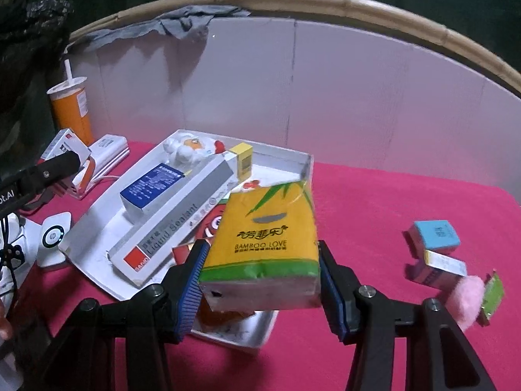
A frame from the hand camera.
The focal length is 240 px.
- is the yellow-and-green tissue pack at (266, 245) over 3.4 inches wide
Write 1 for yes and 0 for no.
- 0
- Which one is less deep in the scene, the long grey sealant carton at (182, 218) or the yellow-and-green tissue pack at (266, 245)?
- The nearer one is the yellow-and-green tissue pack.
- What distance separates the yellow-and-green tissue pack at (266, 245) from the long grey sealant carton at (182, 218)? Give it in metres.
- About 0.166 metres.
